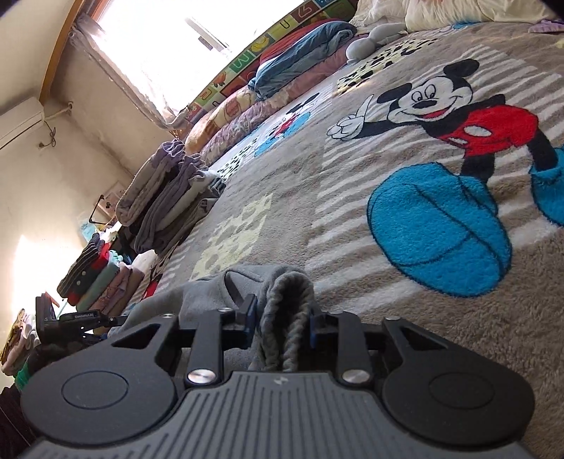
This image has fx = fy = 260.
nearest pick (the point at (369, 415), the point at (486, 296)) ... the point at (369, 415)
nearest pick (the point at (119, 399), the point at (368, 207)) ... the point at (119, 399)
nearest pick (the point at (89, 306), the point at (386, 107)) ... the point at (386, 107)
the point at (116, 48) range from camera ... 131.6 centimetres
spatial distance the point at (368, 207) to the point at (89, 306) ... 73.6 centimetres
